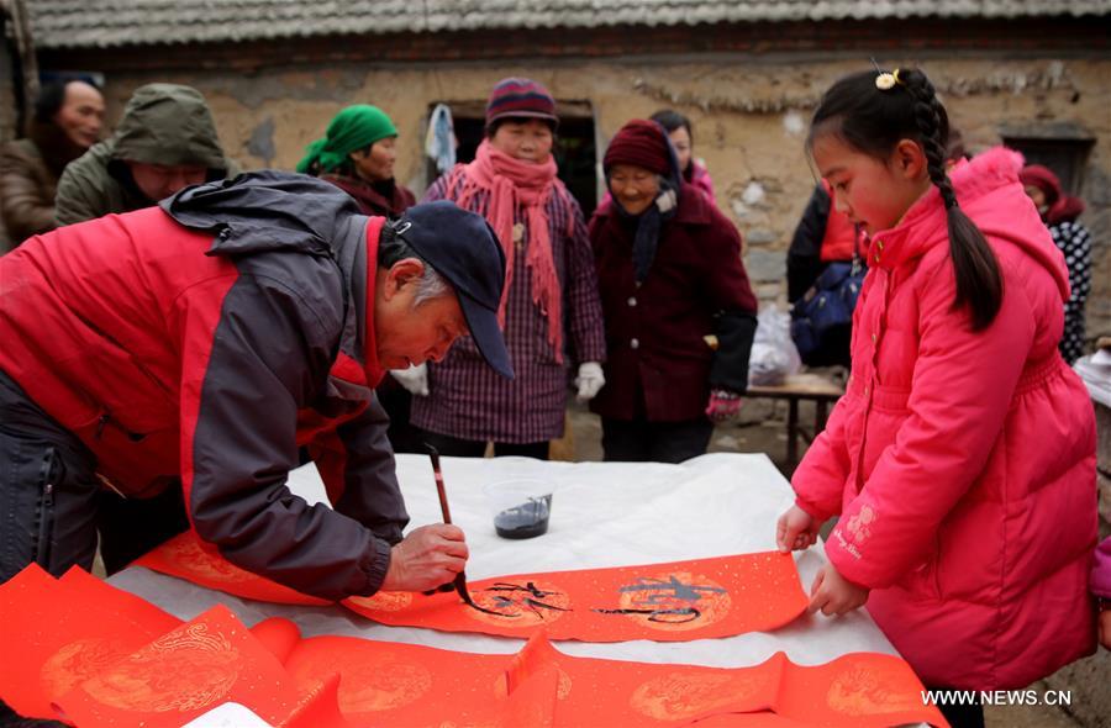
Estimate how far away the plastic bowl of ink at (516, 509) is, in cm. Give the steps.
Opposite edges: (488, 499), (552, 499)
Physical size ≈ 14.0 cm
Apparent size = 552 - 488 = 64 px
Focal length ≈ 900 px
Distance = focal length × physical size / apparent size = 900 × 14.0 / 64 = 196.9 cm
